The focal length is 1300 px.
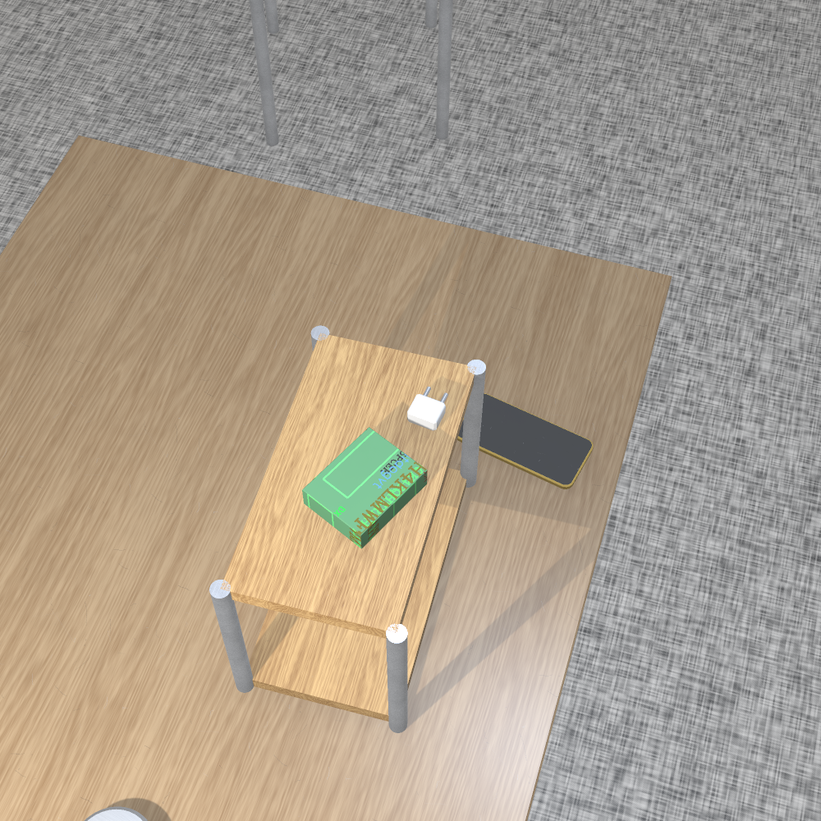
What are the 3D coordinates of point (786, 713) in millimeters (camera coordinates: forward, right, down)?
(2150, 625, 502)

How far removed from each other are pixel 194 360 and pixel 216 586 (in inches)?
19.50

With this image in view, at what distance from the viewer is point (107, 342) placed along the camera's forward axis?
1649 mm

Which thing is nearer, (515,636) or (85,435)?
(515,636)

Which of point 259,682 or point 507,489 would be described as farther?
point 507,489

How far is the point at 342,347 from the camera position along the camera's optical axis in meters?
1.361

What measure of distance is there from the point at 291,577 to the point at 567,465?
453 millimetres

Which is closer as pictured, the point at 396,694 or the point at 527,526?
the point at 396,694

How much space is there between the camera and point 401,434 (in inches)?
51.17

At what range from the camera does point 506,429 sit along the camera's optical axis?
5.138ft

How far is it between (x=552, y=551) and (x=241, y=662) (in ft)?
1.257

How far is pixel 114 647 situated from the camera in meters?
1.414

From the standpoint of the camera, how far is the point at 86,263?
172.3cm

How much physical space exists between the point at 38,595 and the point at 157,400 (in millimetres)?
285

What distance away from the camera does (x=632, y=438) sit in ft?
8.055

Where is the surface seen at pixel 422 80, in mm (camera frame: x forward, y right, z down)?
(3015, 28, -769)

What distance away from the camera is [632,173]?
2.847 m
